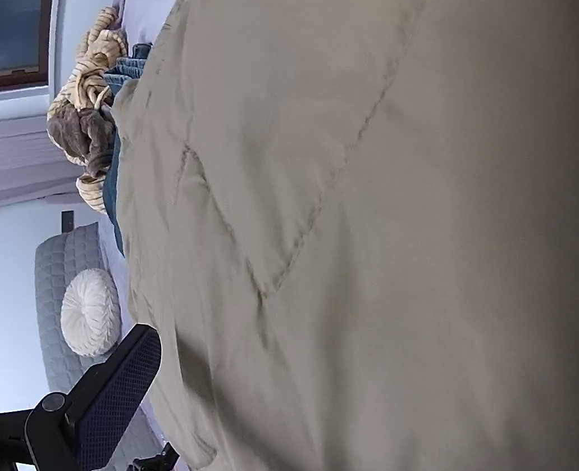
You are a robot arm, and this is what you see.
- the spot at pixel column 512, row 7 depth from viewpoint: 4.2 cm
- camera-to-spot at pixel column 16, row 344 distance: 128.6 cm
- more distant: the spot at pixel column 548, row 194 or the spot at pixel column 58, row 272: The spot at pixel column 58, row 272
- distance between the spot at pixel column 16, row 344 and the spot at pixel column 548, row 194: 198.1 cm
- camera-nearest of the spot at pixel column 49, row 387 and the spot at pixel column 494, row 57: The spot at pixel column 494, row 57
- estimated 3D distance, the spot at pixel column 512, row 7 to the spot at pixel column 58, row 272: 190.1 cm
